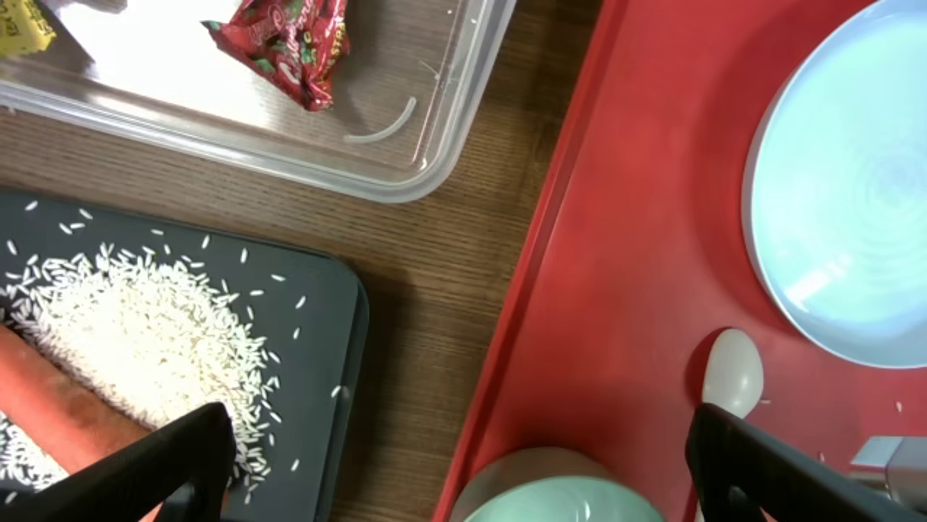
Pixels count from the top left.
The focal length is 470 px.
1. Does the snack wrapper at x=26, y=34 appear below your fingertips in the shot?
No.
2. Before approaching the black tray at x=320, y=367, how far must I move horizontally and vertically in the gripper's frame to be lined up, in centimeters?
Left: 7.1 cm / down: 7.9 cm.
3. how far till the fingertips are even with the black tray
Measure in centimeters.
11.7 cm.
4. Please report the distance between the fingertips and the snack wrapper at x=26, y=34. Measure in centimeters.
24.0 cm.
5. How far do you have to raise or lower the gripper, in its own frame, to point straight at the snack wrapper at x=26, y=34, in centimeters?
Up: 7.2 cm.
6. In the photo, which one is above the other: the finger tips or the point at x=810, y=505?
The finger tips.
